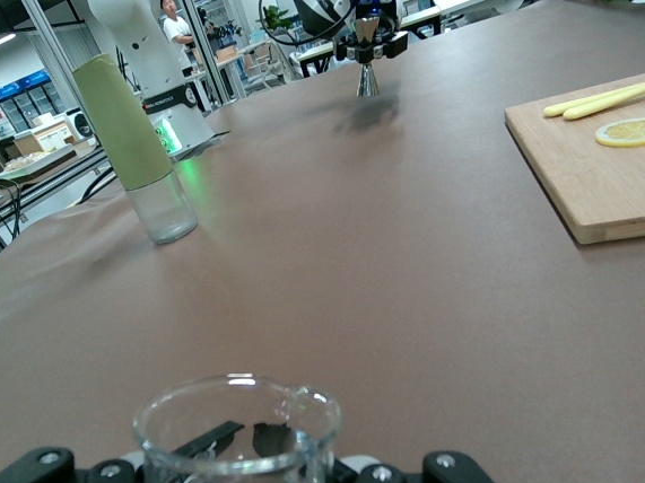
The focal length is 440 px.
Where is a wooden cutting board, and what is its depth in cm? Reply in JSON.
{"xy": [593, 181], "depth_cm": 35.0}
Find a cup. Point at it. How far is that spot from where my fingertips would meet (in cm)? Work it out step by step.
Where the fingertips would meet: at (257, 431), depth ≈ 16.4 cm
Cup: at (214, 435), depth ≈ 14.6 cm
Ahead = object depth - fingertip depth = 14.6 - 16.4 = -1.8 cm
Right of the fingertips ≈ -1.3 cm
Down from the fingertips ≈ -0.5 cm
Total distance = √(ahead² + right² + down²) = √((-1.8)² + (-1.3)² + (-0.5)²) = 2.3 cm
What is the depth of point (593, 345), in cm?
24.0
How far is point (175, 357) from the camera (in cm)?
36.2
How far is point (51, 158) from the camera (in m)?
1.830
